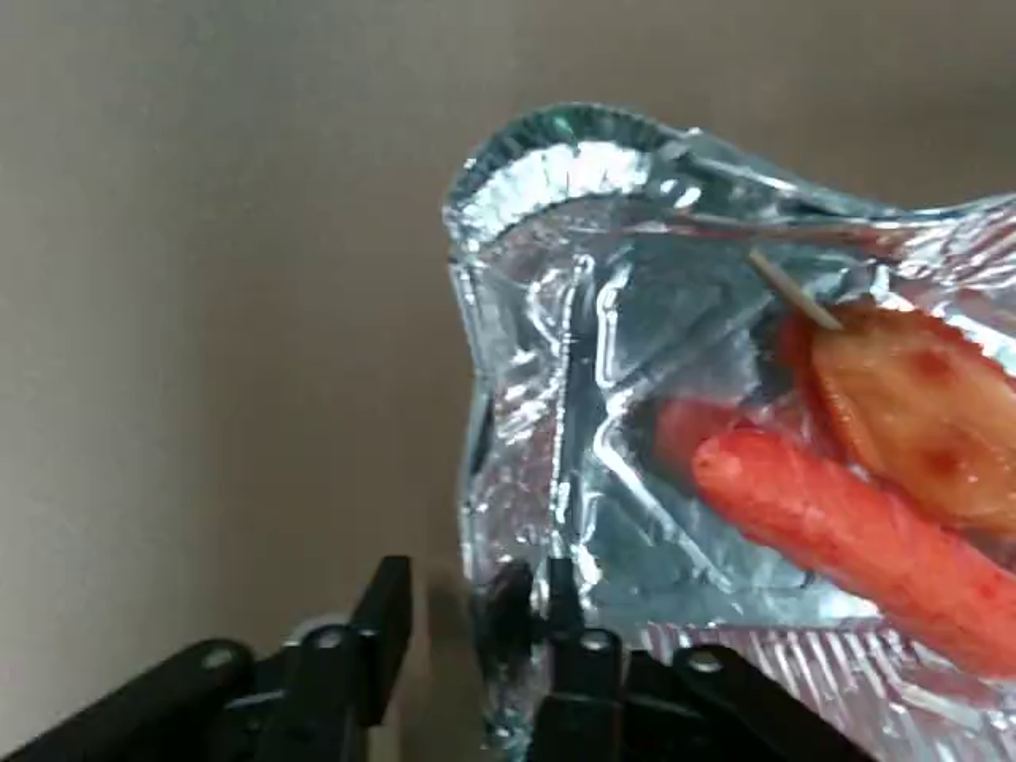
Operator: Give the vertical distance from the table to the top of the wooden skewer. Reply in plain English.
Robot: The top of the wooden skewer is 0.027m above the table.
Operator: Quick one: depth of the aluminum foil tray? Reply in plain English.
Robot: The range from the camera to the aluminum foil tray is 0.135m.
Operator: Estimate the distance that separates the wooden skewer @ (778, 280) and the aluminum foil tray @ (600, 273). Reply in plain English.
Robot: Taking depth into account, the wooden skewer @ (778, 280) and the aluminum foil tray @ (600, 273) are 0.039m apart.
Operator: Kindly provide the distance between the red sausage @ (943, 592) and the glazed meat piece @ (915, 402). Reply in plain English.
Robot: A string stretched from the red sausage @ (943, 592) to the glazed meat piece @ (915, 402) would measure 0.043m.
